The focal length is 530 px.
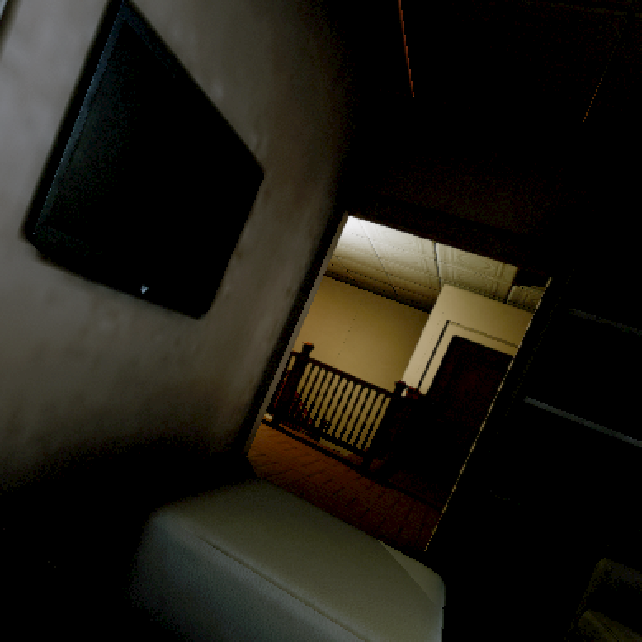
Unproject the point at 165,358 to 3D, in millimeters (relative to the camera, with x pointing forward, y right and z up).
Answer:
(2683, -815, -207)

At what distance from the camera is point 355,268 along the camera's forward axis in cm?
1043

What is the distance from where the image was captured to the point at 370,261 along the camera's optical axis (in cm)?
931

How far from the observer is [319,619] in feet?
4.48

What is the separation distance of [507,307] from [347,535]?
6978mm

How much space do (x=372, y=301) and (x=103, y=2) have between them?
36.4 ft

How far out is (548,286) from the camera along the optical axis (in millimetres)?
3784

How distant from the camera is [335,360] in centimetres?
1255

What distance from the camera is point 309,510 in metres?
2.17

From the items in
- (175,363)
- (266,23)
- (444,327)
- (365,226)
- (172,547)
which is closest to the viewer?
(172,547)

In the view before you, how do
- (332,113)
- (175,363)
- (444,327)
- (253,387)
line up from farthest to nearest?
(444,327) > (253,387) > (332,113) > (175,363)

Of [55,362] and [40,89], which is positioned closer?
[40,89]

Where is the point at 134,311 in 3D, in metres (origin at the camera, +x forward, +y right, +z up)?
(2.30, -0.84, 0.04)

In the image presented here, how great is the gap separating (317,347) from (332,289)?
1.42 meters

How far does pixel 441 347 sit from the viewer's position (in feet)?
28.1

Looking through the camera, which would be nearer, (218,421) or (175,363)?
(175,363)

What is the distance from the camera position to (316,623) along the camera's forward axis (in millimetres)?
1359

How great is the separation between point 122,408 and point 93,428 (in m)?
0.20

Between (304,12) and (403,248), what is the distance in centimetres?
501

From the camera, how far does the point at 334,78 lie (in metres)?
3.36

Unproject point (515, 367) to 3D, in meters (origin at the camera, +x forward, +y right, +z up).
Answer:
(3.74, 1.28, -0.33)

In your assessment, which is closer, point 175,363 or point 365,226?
point 175,363

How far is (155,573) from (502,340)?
7643 mm
